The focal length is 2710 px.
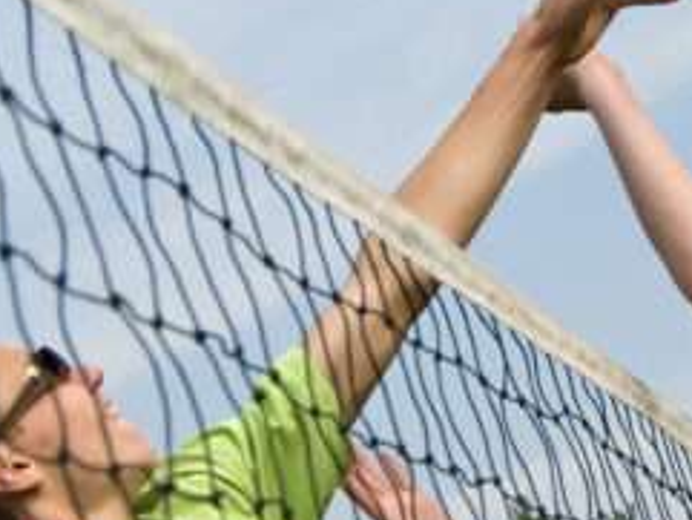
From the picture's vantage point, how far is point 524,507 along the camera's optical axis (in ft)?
16.5

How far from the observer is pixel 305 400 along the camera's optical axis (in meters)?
3.82

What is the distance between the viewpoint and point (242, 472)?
3756 mm

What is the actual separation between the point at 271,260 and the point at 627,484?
1.43 meters

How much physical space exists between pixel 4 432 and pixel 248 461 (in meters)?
0.37

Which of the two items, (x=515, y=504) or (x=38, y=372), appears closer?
(x=38, y=372)

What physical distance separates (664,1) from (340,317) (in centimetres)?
76

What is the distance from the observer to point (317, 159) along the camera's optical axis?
13.5ft

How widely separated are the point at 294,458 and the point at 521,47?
0.85m

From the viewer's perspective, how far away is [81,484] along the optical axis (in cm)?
362

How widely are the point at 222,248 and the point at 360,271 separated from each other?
0.22 m

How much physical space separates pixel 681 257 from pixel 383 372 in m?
0.49

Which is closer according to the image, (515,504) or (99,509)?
(99,509)

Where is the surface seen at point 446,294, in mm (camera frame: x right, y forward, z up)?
(175, 4730, -60)

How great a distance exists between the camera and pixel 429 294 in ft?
14.3

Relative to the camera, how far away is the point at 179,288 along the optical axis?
13.2ft

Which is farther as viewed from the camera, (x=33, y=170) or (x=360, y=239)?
(x=360, y=239)

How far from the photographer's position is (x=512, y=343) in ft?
16.4

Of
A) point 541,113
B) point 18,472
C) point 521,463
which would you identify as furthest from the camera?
point 521,463

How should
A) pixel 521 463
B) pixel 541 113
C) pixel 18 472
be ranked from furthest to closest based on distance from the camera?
pixel 521 463, pixel 541 113, pixel 18 472

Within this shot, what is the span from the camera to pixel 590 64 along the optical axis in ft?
14.1

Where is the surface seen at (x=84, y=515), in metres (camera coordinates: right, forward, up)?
(-0.34, 3.60, -0.33)

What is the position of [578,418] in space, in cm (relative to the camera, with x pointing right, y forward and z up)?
(45, 523, -30)
